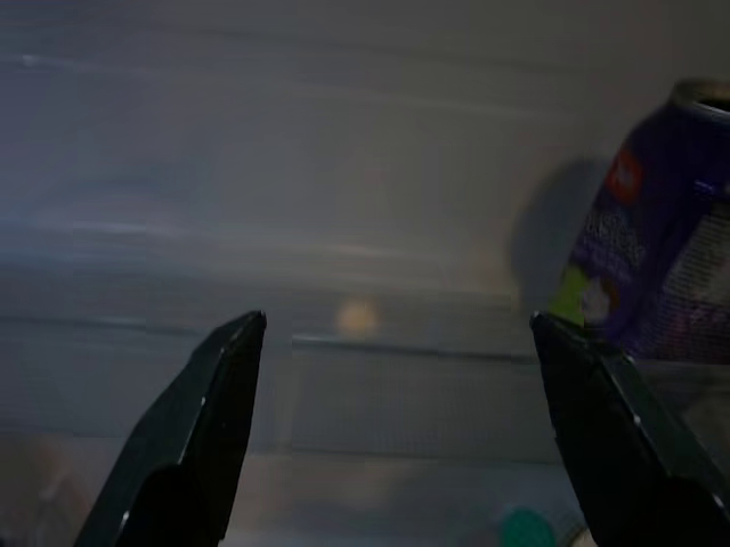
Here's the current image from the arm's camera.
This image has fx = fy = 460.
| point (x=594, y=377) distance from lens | 8 centimeters |
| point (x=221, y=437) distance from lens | 8 centimeters |
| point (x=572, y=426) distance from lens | 9 centimeters |
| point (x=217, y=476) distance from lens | 7 centimeters |
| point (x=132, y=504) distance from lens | 6 centimeters |
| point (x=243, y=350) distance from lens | 9 centimeters |
